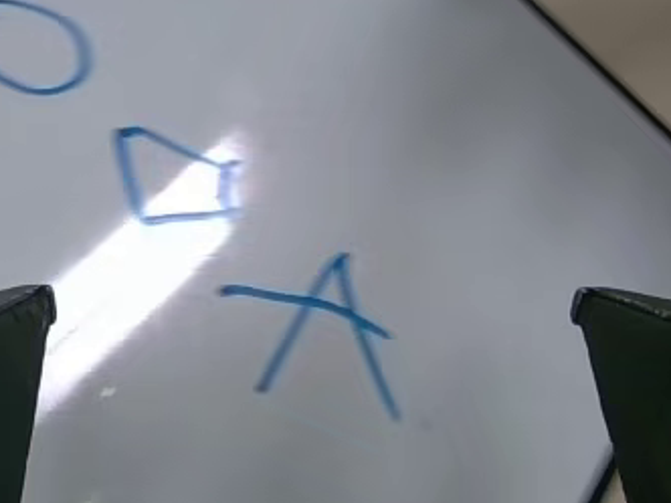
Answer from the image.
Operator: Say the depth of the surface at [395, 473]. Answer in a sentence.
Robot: Along the camera's viewing axis, the surface at [395, 473] is 0.174 meters out.
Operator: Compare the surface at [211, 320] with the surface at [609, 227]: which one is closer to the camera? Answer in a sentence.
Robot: Between the surface at [211, 320] and the surface at [609, 227], the one that comes first in depth is the surface at [211, 320].
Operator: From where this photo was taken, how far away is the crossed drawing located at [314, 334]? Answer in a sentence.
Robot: The depth at the crossed drawing located at [314, 334] is 0.180 meters.
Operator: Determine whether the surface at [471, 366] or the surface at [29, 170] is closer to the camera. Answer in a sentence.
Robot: Between the surface at [471, 366] and the surface at [29, 170], the one more in the foreground is the surface at [29, 170].
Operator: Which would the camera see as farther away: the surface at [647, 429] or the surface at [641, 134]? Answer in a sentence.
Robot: Of the surface at [647, 429] and the surface at [641, 134], the one sitting further away is the surface at [641, 134].
